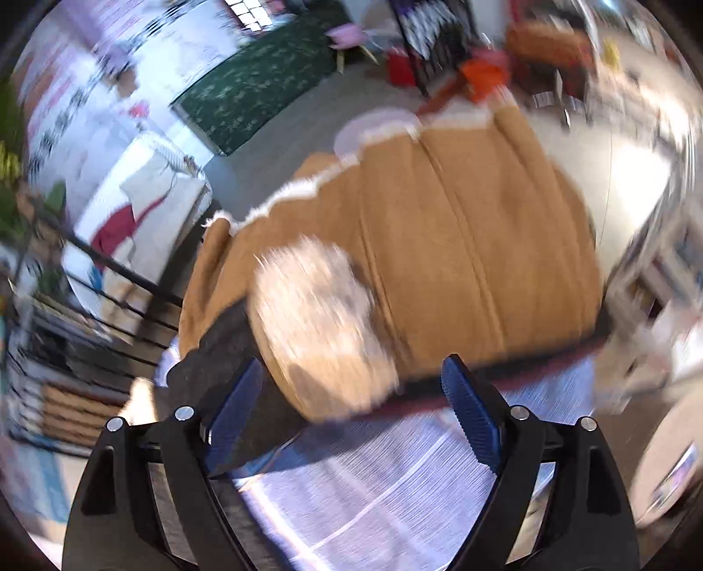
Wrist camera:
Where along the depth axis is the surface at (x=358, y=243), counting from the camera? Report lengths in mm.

201 mm

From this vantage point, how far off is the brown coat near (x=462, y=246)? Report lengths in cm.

16.1 cm

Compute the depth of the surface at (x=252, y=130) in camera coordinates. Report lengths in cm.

196.1 cm

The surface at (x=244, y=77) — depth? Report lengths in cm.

159.6 cm

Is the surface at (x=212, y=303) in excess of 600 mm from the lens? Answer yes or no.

no

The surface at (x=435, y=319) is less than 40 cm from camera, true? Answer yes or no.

yes

